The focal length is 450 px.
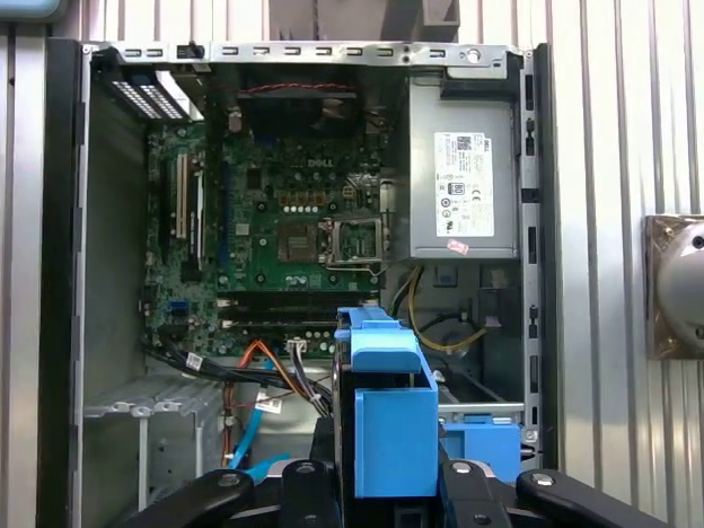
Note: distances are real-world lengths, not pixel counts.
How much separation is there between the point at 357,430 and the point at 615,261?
487mm

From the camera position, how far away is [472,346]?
46.8 centimetres

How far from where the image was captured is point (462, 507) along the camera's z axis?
94mm

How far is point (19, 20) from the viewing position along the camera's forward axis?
473 mm

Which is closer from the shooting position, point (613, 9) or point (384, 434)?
point (384, 434)

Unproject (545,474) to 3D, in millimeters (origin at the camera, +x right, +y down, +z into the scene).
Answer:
(48, 52, 110)

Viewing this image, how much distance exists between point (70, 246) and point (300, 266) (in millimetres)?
214

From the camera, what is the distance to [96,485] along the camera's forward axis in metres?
0.36

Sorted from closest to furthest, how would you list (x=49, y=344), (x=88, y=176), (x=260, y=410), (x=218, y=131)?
(x=49, y=344)
(x=88, y=176)
(x=260, y=410)
(x=218, y=131)

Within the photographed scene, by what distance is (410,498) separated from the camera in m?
0.11

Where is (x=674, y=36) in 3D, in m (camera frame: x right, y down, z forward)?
(0.367, -0.259, 0.512)

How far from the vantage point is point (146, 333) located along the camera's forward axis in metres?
0.45

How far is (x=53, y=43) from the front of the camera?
0.31 m

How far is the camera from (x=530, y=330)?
0.32 metres

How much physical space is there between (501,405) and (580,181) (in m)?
0.30

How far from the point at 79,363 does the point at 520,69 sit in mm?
378

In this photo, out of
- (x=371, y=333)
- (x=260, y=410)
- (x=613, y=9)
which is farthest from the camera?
(x=613, y=9)

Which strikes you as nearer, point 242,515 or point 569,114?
point 242,515

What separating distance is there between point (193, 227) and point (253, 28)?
25.3cm

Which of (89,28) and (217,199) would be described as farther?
(89,28)

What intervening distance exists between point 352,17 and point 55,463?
1.621 feet

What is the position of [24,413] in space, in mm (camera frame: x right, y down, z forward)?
(-350, 160, 467)

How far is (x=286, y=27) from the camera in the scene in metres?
0.48
